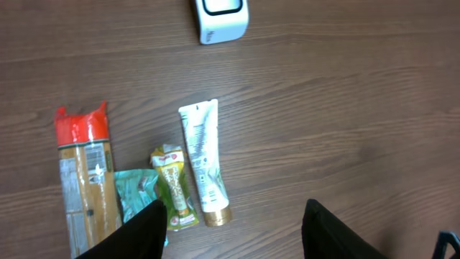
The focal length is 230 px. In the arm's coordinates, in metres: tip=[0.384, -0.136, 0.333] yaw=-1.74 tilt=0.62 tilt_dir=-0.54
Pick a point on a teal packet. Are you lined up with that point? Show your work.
Teal packet: at (134, 180)
Spot straight below the gripper: (184, 169)
Offset right in the picture ~ -0.077 m
Offset up in the picture ~ -0.017 m
Picture right, in the arm's axes = (cos(yaw), sin(yaw)) = (cos(-1.74), sin(-1.74)) = (-0.168, -0.986)
Picture up, in the arm's axes = (-sin(yaw), cos(yaw)) = (0.986, -0.168)
Move = offset right * picture right + offset up * picture up = -0.077 * (-0.168, -0.986) + (-0.017) * (0.986, -0.168) = (-0.004, 0.079) m
Goal = tip + move = (0.384, -0.136) + (-0.004, 0.079) = (0.380, -0.057) m
Distance to move = sqrt((-0.004)**2 + 0.079**2) = 0.079 m
Lined up (within 0.02 m)? 0.079 >= 0.02, so no
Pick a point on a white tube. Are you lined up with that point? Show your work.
White tube: at (198, 114)
Spot straight below the gripper: (184, 169)
Offset right in the picture ~ 0.023 m
Offset up in the picture ~ 0.095 m
Picture right, in the arm's axes = (cos(yaw), sin(yaw)) = (cos(-1.74), sin(-1.74)) = (-0.168, -0.986)
Picture up, in the arm's axes = (-sin(yaw), cos(yaw)) = (0.986, -0.168)
Move = offset right * picture right + offset up * picture up = 0.023 * (-0.168, -0.986) + 0.095 * (0.986, -0.168) = (0.090, -0.039) m
Goal = tip + move = (0.384, -0.136) + (0.090, -0.039) = (0.474, -0.175) m
Distance to move = sqrt(0.090**2 + (-0.039)**2) = 0.098 m
Lined up (within 0.02 m)? 0.098 >= 0.02, so no
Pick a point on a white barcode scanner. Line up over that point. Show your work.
White barcode scanner: at (223, 15)
Spot straight below the gripper: (184, 169)
Offset right in the picture ~ 0.056 m
Offset up in the picture ~ 0.262 m
Picture right, in the arm's axes = (cos(yaw), sin(yaw)) = (cos(-1.74), sin(-1.74)) = (-0.168, -0.986)
Picture up, in the arm's axes = (-sin(yaw), cos(yaw)) = (0.986, -0.168)
Move = offset right * picture right + offset up * picture up = 0.056 * (-0.168, -0.986) + 0.262 * (0.986, -0.168) = (0.249, -0.099) m
Goal = tip + move = (0.384, -0.136) + (0.249, -0.099) = (0.633, -0.235) m
Distance to move = sqrt(0.249**2 + (-0.099)**2) = 0.268 m
Lined up already (within 0.02 m)? 0.268 >= 0.02, so no
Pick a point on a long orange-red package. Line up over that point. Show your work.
Long orange-red package: at (82, 129)
Spot straight below the gripper: (184, 169)
Offset right in the picture ~ -0.153 m
Offset up in the picture ~ 0.060 m
Picture right, in the arm's axes = (cos(yaw), sin(yaw)) = (cos(-1.74), sin(-1.74)) = (-0.168, -0.986)
Picture up, in the arm's axes = (-sin(yaw), cos(yaw)) = (0.986, -0.168)
Move = offset right * picture right + offset up * picture up = -0.153 * (-0.168, -0.986) + 0.060 * (0.986, -0.168) = (0.085, 0.141) m
Goal = tip + move = (0.384, -0.136) + (0.085, 0.141) = (0.469, 0.005) m
Distance to move = sqrt(0.085**2 + 0.141**2) = 0.165 m
Lined up already (within 0.02 m)? 0.165 >= 0.02, so no
